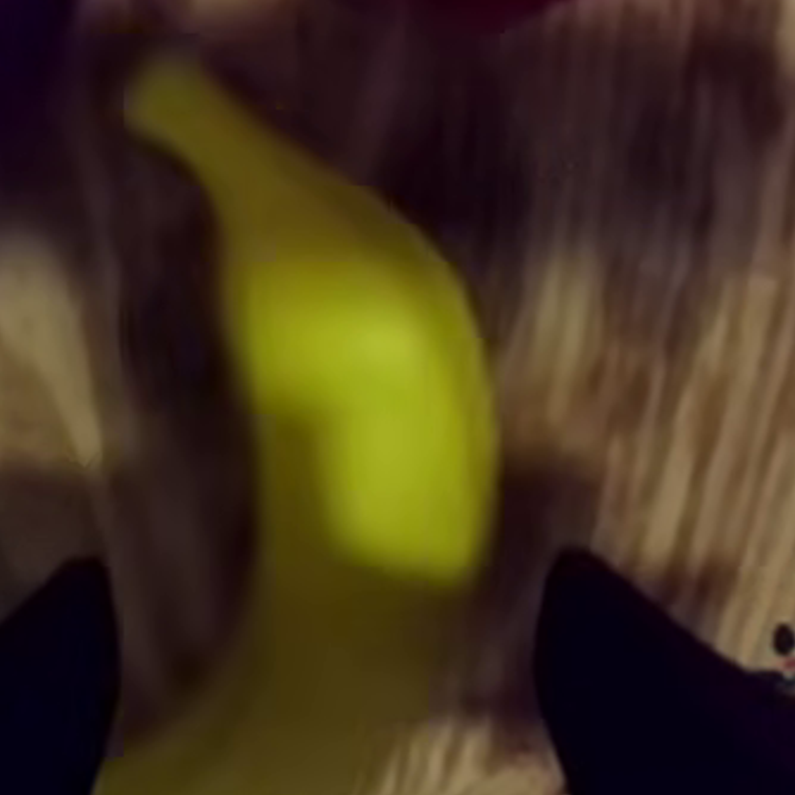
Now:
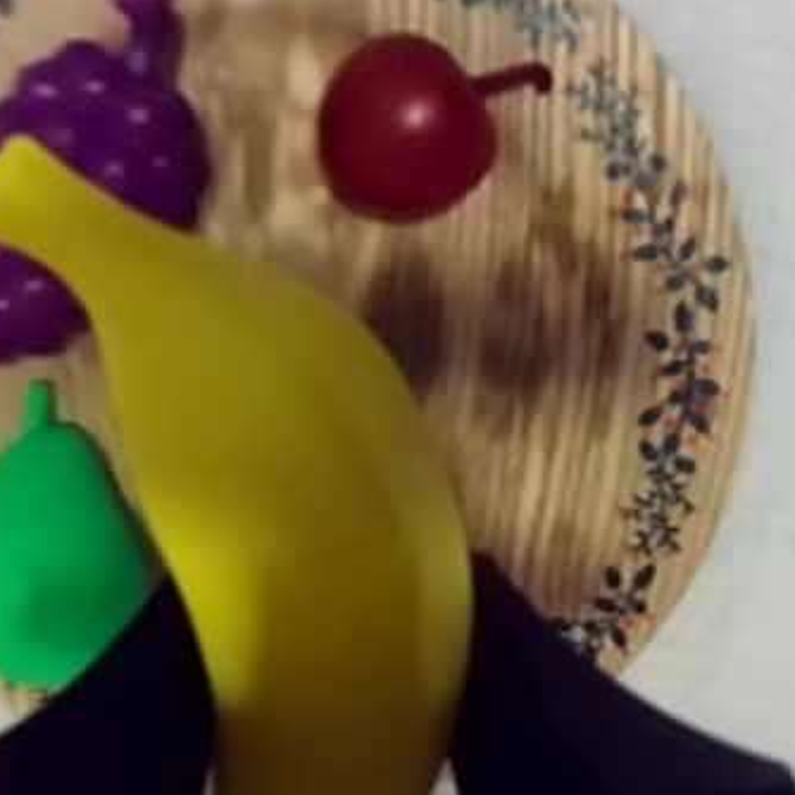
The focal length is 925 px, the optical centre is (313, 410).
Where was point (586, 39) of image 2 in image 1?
out of view
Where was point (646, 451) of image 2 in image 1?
out of view
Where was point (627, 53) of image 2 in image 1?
out of view
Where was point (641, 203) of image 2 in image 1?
out of view
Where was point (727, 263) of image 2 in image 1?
out of view
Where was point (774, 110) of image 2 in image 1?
out of view
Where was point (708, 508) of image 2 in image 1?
out of view
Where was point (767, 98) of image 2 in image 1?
out of view
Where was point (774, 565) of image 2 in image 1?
out of view
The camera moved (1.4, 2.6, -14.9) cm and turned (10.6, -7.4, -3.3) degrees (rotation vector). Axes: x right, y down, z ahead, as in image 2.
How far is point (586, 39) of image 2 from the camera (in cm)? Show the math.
In image 1: out of view, so can't triangulate
Depth by eye ~ 25.7 cm
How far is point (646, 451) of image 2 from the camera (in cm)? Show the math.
In image 1: out of view, so can't triangulate
Depth by eye ~ 28.1 cm
